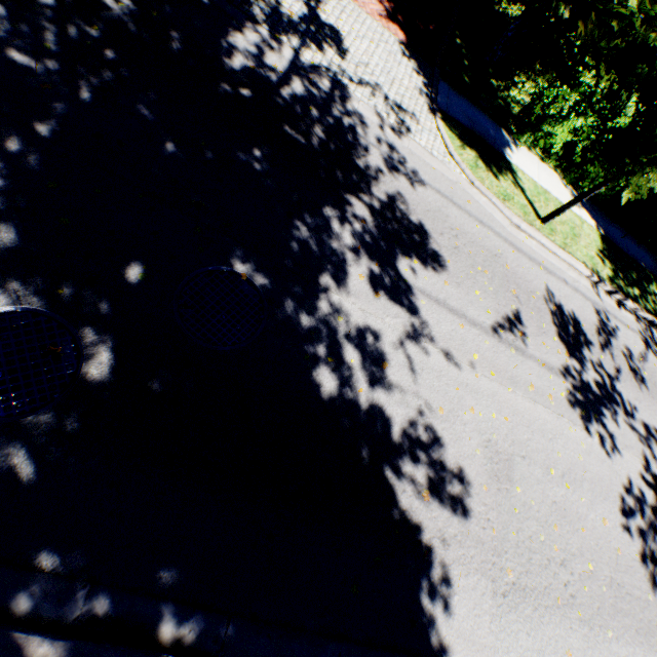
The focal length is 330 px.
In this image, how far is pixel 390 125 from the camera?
23.6 ft

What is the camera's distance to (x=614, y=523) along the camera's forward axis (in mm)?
6152

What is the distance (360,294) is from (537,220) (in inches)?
244

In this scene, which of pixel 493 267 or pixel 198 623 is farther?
pixel 493 267

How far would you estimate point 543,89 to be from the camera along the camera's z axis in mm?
8680

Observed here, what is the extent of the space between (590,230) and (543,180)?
207 centimetres

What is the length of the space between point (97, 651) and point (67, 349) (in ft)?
8.94

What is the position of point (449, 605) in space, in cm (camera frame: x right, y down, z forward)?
(159, 365, 433)

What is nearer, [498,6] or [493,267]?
[493,267]

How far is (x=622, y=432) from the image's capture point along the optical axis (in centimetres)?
721

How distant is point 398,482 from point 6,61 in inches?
295

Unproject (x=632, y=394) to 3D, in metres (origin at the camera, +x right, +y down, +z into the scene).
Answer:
(7.32, 1.59, 7.90)

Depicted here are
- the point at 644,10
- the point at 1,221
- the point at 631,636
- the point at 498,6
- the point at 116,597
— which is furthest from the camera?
the point at 498,6

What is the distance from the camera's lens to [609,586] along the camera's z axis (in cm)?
559

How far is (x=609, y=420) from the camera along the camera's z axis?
23.4 feet

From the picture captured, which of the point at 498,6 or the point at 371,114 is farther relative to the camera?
the point at 498,6

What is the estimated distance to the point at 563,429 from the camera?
639 cm

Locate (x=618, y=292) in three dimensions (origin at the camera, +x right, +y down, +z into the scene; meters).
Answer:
(8.05, -1.01, 9.12)

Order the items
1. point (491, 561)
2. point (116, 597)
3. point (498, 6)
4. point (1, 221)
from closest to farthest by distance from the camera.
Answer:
1. point (116, 597)
2. point (1, 221)
3. point (491, 561)
4. point (498, 6)

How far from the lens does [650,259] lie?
429 inches

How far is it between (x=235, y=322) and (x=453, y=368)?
3731 millimetres

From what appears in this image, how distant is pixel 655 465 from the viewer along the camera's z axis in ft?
24.1

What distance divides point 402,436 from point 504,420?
2.25 m
